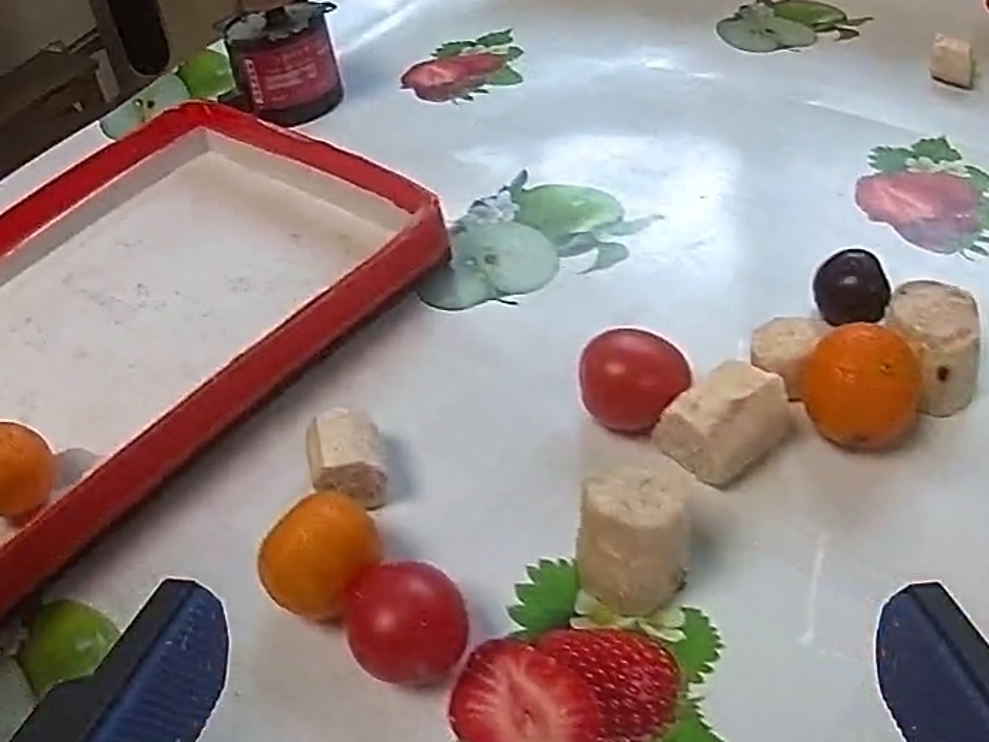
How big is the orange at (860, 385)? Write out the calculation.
Real size ≈ 3.6 cm
Opposite edges: (860, 323), (860, 448)
Size in pixels = 448 - 323 = 125 px
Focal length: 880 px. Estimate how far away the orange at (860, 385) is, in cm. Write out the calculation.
Depth = focal length × real size / size in pixels = 880 × 3.6 / 125 = 25.3 cm
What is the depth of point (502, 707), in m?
0.211
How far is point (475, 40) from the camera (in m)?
0.513
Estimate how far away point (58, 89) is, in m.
1.388
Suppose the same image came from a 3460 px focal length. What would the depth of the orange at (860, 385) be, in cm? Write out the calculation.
Depth = focal length × real size / size in pixels = 3460 × 3.6 / 125 = 99.6 cm
